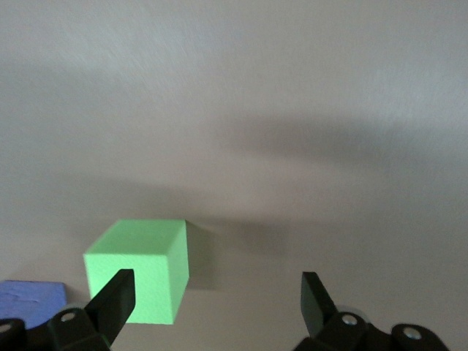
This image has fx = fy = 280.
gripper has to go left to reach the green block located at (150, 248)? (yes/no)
yes
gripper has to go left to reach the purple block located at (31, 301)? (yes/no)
yes
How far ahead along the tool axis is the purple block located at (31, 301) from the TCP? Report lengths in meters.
0.085 m from the fingertips.
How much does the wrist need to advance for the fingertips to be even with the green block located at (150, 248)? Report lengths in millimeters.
42 mm along the approach axis.
